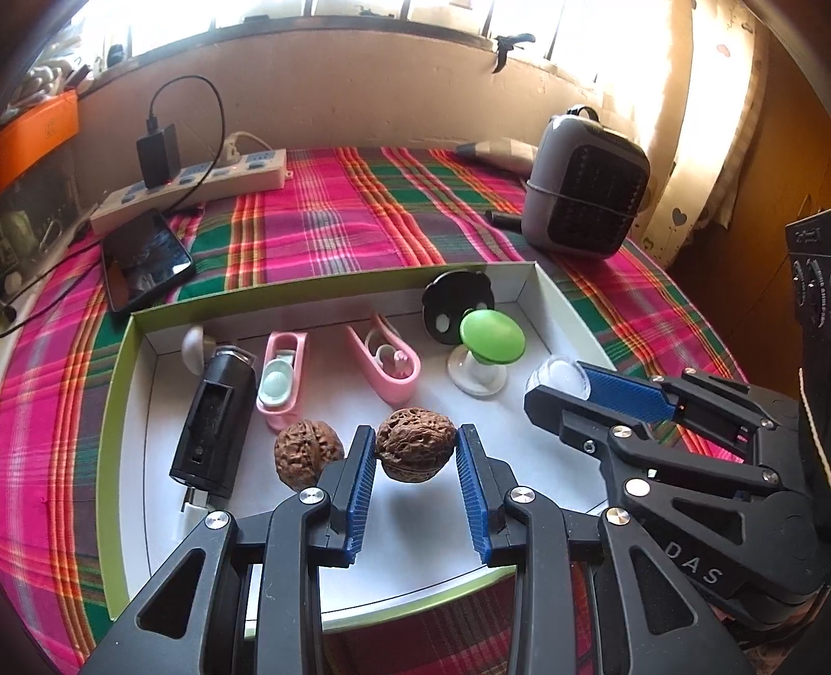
Q1. Suppose the walnut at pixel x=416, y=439 gets towed away from the power strip. Which side of the walnut is at the back, left or right?
(a) right
(b) left
A1. b

Q2. If the robot kept only the right half of the image, would the power strip still be visible?
(a) no
(b) yes
A2. a

